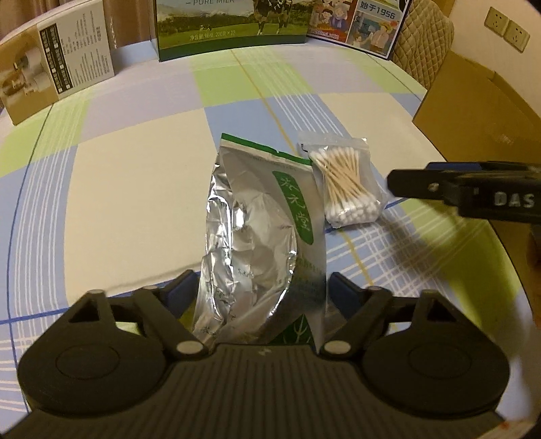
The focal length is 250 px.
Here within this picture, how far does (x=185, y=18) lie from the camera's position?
266mm

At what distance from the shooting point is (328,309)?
0.513 ft

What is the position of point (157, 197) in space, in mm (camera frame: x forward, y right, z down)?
(188, -85, -14)

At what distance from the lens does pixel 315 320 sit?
0.405ft

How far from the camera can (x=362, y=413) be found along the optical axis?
0.120 ft

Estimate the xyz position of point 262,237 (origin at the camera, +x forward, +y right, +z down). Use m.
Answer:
(0.133, 0.000, 0.012)

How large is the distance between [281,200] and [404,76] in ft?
1.522

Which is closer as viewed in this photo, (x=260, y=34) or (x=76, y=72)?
(x=76, y=72)

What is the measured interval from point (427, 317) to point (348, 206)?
0.388 ft

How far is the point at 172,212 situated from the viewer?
183 millimetres

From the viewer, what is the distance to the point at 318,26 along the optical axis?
1.322 feet

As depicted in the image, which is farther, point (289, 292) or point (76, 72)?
point (76, 72)

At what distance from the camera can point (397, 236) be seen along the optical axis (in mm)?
196

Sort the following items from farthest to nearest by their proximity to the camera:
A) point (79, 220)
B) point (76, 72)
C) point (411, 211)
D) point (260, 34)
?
point (260, 34)
point (76, 72)
point (411, 211)
point (79, 220)

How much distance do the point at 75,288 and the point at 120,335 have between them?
127 mm

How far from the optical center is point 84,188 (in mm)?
183

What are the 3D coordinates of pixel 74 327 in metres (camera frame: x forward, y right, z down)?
(0.055, -0.058, 0.034)

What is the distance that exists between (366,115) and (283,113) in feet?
0.370

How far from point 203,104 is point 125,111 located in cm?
9.3

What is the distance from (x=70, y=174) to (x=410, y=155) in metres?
0.367

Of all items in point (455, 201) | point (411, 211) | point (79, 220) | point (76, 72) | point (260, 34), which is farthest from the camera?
point (260, 34)

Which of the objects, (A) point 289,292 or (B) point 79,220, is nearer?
(A) point 289,292

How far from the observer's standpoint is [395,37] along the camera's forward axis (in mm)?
381
